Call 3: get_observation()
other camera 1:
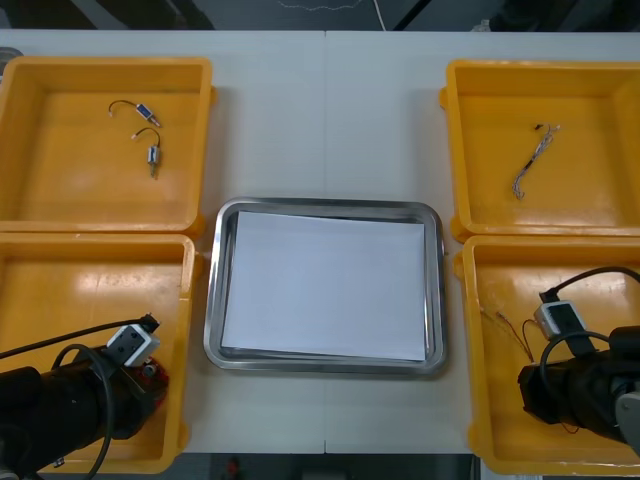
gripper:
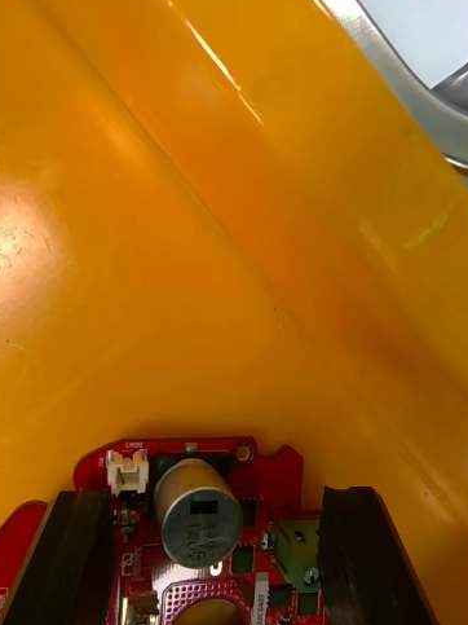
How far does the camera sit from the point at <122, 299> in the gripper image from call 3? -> 120 mm
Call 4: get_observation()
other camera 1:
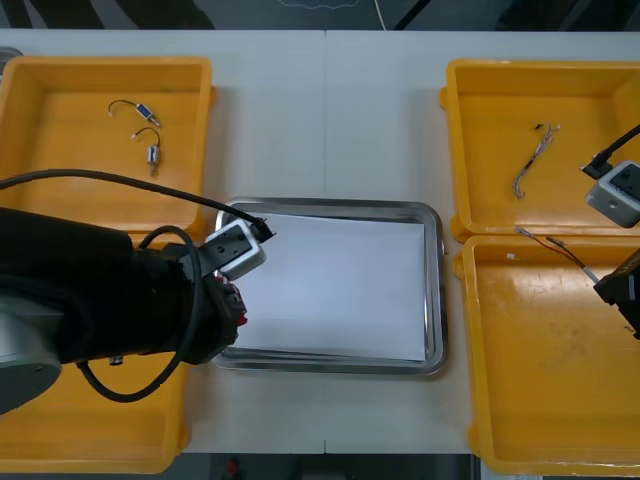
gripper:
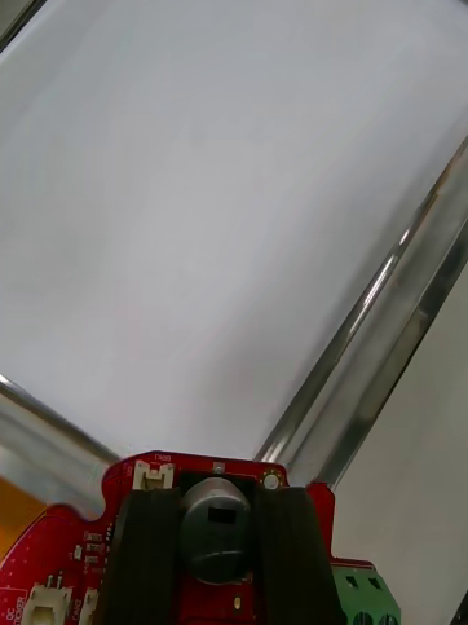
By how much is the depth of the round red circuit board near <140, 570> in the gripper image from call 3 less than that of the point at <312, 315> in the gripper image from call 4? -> 147 mm
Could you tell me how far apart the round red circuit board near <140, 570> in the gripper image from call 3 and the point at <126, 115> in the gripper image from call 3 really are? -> 101 mm
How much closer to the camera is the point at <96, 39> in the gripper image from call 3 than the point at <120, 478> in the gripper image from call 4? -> 21 mm
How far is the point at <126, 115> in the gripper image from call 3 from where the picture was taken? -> 116 mm
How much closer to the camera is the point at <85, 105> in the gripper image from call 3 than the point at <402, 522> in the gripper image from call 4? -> 158 mm
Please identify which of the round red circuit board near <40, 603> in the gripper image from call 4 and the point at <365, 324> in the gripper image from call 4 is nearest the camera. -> the round red circuit board near <40, 603> in the gripper image from call 4
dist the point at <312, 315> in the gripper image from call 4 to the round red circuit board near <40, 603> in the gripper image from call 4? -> 182 mm
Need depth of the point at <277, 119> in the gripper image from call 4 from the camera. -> 252 mm
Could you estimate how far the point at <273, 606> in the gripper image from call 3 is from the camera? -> 123 mm
